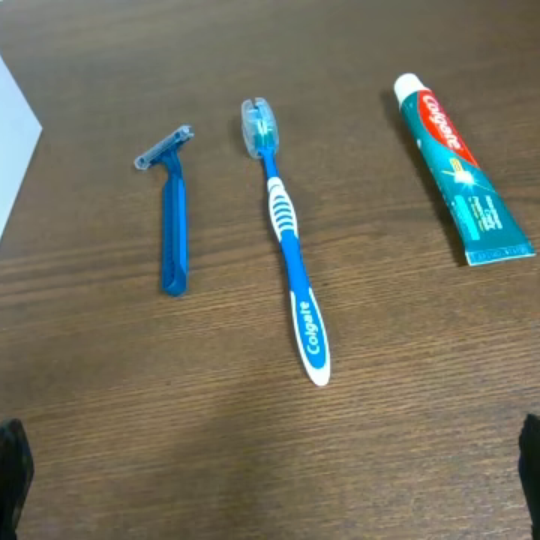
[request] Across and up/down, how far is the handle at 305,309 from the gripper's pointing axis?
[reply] Right by 2.0cm, down by 4.4cm.
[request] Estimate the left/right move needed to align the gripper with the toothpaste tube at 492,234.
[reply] Right by 11.5cm.
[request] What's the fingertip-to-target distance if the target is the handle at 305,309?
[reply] Around 14.2cm.
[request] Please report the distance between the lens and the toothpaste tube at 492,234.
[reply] Around 24.4cm.
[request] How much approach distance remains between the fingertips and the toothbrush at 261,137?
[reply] Around 23.9cm.
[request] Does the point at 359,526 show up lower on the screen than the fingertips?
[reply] Yes.
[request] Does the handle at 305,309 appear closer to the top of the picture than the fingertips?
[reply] Yes.
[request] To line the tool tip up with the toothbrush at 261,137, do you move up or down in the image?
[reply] Up.
